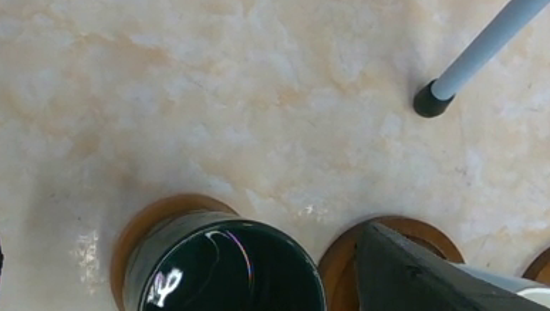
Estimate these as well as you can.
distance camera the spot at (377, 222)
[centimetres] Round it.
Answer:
40 centimetres
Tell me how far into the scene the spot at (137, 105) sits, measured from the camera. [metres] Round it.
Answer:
0.35 metres
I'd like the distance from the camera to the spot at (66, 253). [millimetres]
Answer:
333 millimetres
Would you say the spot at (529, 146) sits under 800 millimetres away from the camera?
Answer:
yep
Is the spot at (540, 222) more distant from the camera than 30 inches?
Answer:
nope
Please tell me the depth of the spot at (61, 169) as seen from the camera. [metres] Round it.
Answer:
0.33 metres
